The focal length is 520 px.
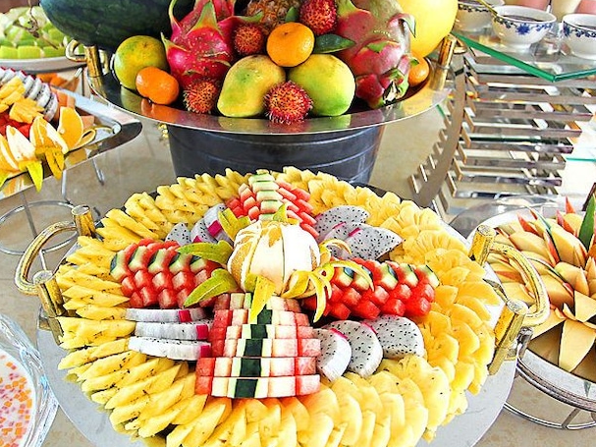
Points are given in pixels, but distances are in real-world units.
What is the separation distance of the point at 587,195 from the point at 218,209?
856 mm

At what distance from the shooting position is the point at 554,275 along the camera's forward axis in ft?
2.91

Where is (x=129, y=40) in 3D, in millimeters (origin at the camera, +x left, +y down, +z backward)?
(338, -365, -1038)

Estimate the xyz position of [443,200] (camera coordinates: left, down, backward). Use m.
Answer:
(-0.38, -0.06, -1.36)

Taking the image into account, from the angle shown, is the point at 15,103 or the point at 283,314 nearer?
the point at 283,314

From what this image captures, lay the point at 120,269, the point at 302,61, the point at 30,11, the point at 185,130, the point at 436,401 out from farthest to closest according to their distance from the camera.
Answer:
1. the point at 30,11
2. the point at 185,130
3. the point at 302,61
4. the point at 120,269
5. the point at 436,401

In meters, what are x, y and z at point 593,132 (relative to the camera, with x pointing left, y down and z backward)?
(-0.81, -0.25, -1.44)

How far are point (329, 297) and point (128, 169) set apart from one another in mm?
1074

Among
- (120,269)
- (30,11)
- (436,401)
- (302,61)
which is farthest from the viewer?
(30,11)

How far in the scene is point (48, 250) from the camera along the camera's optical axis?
1223 mm

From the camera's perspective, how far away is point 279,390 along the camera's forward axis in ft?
1.94

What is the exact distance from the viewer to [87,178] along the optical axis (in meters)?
1.53

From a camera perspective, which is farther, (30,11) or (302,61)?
(30,11)

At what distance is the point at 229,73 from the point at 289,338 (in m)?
0.53

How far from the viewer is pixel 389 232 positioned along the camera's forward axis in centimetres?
85

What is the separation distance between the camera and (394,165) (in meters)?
1.64

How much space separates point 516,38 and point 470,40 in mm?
106

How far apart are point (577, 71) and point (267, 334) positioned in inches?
29.2

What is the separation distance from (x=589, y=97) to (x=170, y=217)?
0.94m

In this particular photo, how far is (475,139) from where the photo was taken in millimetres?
1248

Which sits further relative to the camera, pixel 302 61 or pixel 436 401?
pixel 302 61

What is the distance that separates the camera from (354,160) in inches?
46.4

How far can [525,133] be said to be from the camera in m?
1.22
